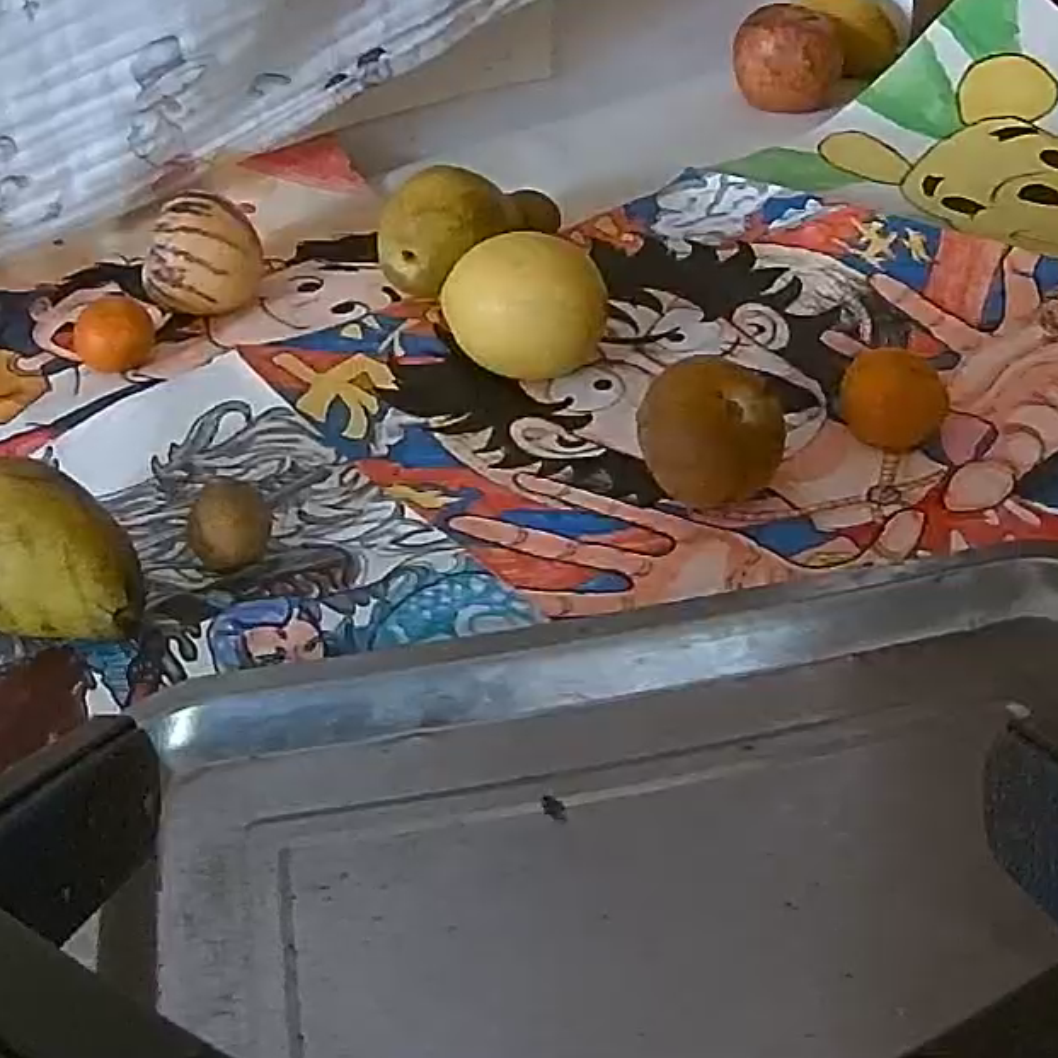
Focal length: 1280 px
Query: If my eyes are on the orange at (891, 396) and I'm where the camera is, should I glance left or right to spot the striped fruit at (200, 266)?
[A] right [B] left
Result: B
Query: Sweeping your gaze from the left side of the picture, which of the striped fruit at (200, 266) or the orange at (891, 396) would you notice earlier?
[A] the orange [B] the striped fruit
Result: B
Query: If the metal tray at (702, 835) had to be moved to sit on the centre marker, should it go right or left?
[A] left [B] right
Result: A
